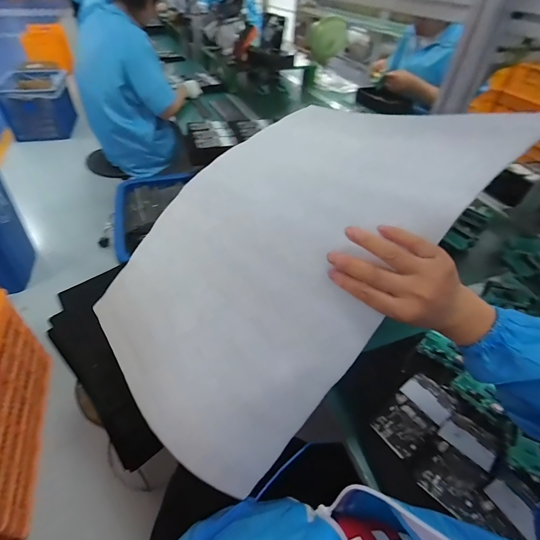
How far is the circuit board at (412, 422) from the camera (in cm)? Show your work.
Endpoints: (441, 387), (386, 444)
True span ≈ 11.7 cm
Apparent span = sqrt((441 - 386)^2 + (444 - 387)^2) = 79 px
Focal length ≈ 320 px
Depth = focal length * true span / apparent span = 320 * 11.7 / 79 = 47.4 cm
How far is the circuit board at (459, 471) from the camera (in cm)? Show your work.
Endpoints: (425, 452), (496, 509)
True span ≈ 12.0 cm
Apparent span = sqrt((496 - 425)^2 + (509 - 452)^2) = 91 px
Depth = focal length * true span / apparent span = 320 * 12.0 / 91 = 42.2 cm
